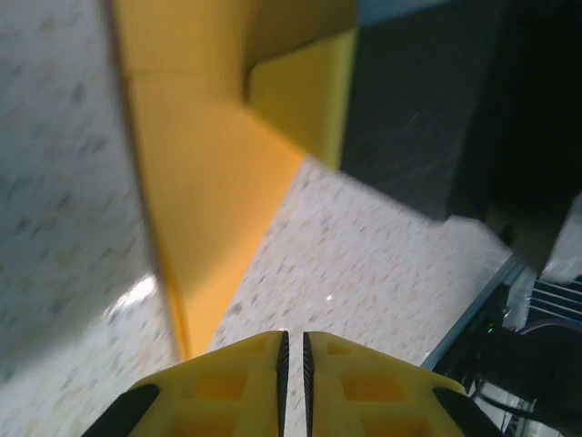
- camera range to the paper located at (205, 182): 4 inches.
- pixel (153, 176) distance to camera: 4 inches.
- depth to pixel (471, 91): 3 inches.
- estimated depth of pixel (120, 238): 4 inches.
